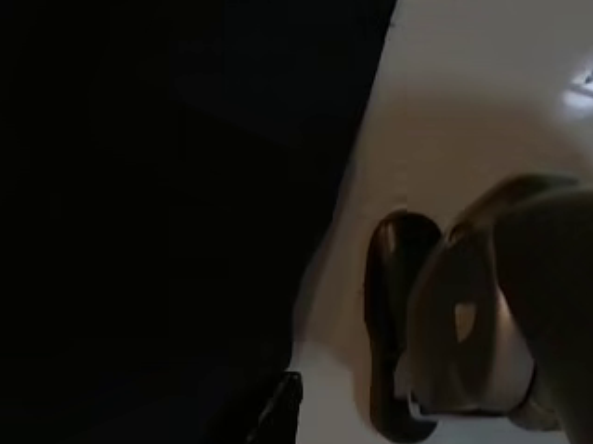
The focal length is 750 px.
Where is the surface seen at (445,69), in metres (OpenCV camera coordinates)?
(0.120, -0.123, 0.610)

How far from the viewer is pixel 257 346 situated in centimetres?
57.8

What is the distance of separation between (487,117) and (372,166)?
0.10m

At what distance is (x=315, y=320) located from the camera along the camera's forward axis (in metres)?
0.59

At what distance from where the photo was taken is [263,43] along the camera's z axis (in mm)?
583

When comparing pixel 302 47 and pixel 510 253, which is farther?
pixel 302 47

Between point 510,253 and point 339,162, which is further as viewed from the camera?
point 339,162

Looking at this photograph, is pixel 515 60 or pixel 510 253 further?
pixel 515 60

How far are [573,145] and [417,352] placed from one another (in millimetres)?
352

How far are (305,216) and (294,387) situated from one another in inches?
18.80

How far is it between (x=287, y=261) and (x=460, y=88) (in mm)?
198

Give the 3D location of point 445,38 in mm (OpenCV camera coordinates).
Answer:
(120, -148, 610)

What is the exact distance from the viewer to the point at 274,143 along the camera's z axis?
583mm

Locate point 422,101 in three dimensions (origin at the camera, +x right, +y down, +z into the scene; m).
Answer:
(0.101, -0.096, 0.602)

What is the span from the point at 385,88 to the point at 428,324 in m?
0.33

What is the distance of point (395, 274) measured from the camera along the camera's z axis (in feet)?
1.88

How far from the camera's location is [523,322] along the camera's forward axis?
0.20 metres

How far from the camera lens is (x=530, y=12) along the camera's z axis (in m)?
0.61

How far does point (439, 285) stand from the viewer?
0.995ft

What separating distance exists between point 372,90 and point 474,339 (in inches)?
14.85

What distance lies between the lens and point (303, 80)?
0.59 m
